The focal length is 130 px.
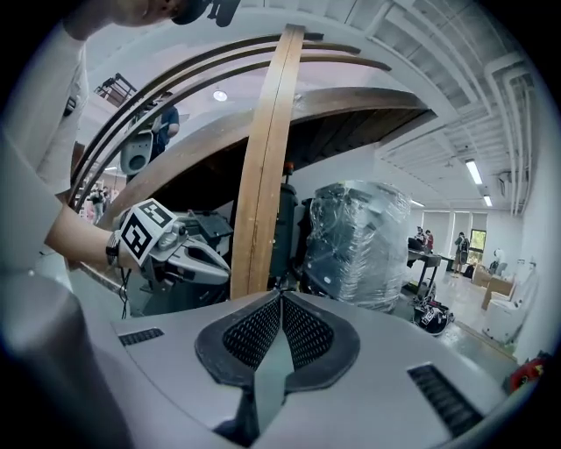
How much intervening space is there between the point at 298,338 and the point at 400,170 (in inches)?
185.97

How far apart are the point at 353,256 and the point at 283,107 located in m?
0.826

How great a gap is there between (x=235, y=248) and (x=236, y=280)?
0.436 feet

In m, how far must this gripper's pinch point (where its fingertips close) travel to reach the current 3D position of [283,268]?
1.096

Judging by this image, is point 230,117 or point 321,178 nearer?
point 230,117

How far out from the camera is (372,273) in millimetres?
680

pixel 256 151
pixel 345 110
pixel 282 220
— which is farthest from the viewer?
pixel 282 220

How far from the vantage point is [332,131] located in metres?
0.987

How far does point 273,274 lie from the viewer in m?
1.132

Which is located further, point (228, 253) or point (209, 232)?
point (228, 253)

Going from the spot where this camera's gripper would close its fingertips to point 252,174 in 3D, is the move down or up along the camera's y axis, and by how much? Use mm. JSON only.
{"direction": "up", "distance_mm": 249}

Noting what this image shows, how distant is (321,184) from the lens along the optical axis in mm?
1921

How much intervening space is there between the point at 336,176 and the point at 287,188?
4.189ft

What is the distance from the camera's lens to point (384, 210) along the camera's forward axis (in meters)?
0.644

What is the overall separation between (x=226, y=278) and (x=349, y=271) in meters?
0.709

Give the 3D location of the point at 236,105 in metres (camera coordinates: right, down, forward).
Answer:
(-0.262, -0.683, 0.579)

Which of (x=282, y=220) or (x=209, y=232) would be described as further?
(x=282, y=220)

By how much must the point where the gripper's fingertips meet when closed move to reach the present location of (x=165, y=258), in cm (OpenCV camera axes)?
(-16.7, -0.4, 5.0)

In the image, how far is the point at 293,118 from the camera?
613mm

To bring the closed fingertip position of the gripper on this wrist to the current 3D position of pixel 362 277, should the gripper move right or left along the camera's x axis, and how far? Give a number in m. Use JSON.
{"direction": "right", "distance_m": 0.476}

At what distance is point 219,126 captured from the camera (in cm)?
57.9

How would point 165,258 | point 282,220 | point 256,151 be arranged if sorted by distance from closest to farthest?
point 165,258 → point 256,151 → point 282,220

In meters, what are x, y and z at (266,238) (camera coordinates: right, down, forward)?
(-0.062, 0.048, 0.501)

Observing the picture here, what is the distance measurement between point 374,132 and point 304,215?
5.271 ft

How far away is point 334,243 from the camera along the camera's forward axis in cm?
79.2

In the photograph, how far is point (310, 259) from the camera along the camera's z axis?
3.318 feet

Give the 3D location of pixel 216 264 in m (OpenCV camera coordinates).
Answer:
(-0.121, 0.071, 0.222)
